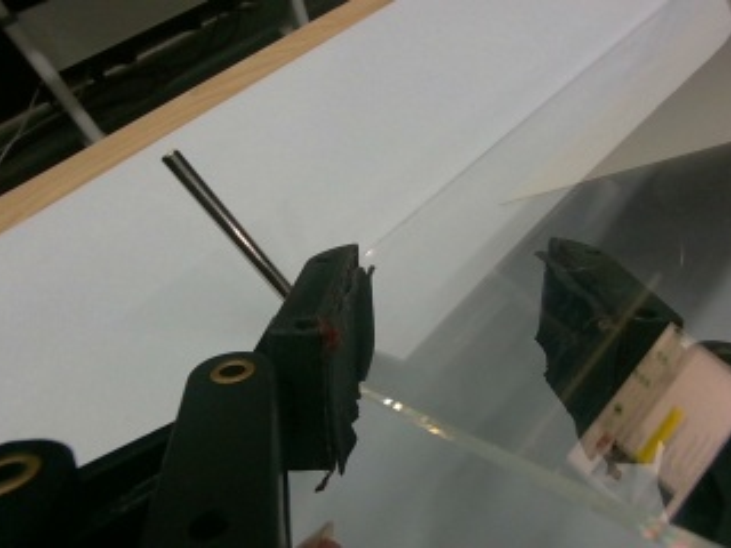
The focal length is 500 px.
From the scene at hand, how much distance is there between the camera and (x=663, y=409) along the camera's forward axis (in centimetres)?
6.3

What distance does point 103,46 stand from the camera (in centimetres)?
144.7

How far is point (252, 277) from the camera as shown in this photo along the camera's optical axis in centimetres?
20.3

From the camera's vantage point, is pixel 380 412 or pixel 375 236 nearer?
pixel 380 412

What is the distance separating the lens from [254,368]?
74 millimetres

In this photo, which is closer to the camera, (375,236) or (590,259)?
(590,259)

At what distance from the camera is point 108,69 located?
1836 mm

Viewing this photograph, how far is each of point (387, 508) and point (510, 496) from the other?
3.3 centimetres

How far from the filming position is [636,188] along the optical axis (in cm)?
18.8

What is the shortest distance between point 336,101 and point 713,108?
0.18m

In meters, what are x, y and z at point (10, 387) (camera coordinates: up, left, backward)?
(-0.042, 0.130, -0.194)

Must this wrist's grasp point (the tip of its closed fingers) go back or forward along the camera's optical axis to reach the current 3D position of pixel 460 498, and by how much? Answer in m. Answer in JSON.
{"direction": "forward", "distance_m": 0.021}

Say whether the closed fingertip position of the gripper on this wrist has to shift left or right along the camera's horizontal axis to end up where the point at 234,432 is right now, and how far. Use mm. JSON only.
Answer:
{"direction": "left", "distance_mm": 36}

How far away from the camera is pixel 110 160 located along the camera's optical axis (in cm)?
32.4

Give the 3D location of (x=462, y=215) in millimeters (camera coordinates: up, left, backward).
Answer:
(24, -40, -199)

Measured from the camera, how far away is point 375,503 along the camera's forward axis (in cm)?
13.6

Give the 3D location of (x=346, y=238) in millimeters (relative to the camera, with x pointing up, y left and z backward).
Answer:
(14, 7, -205)

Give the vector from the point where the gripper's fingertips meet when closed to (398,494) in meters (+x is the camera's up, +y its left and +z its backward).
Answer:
(-0.059, 0.011, -0.026)

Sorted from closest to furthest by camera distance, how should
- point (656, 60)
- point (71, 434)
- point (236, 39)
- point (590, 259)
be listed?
point (590, 259), point (71, 434), point (656, 60), point (236, 39)

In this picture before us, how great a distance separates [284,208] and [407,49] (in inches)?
5.64

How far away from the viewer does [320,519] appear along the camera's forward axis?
137 millimetres

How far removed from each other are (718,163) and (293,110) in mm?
208

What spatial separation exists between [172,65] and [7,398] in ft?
6.33

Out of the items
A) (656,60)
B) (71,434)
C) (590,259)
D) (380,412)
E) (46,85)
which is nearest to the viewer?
(590,259)

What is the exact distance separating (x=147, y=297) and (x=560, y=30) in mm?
260

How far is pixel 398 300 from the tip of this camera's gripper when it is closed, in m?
0.07

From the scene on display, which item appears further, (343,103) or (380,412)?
(343,103)
